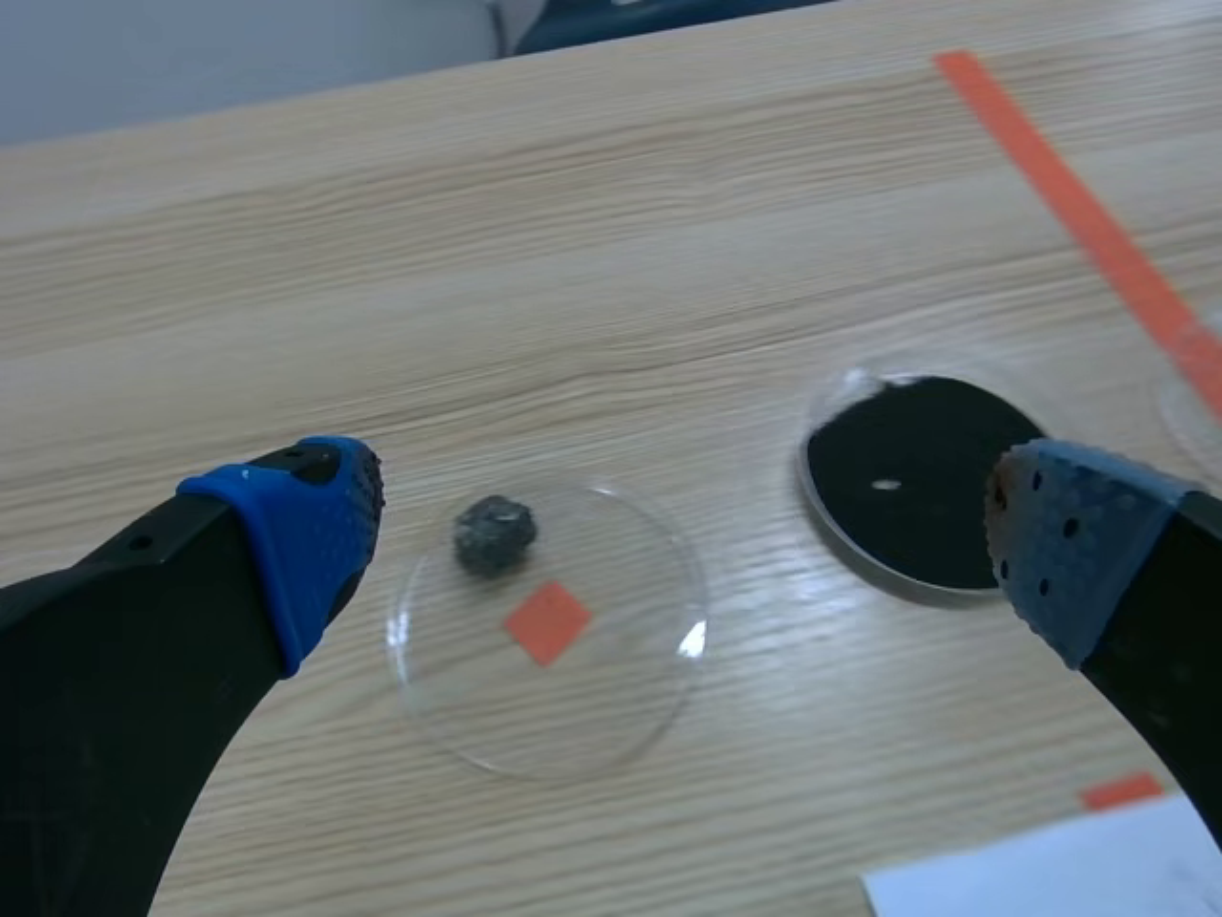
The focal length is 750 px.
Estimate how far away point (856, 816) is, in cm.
18.7
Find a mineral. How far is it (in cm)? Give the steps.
Location: (495, 533)
Edges: (453, 537), (535, 537)
Size in the image = 535 - 453 = 82 px
Real size ≈ 2.4 cm
Depth = focal length * real size / size in the image = 750 * 2.4 / 82 = 22.0 cm
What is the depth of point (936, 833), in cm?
18.4
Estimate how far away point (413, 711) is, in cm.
20.8
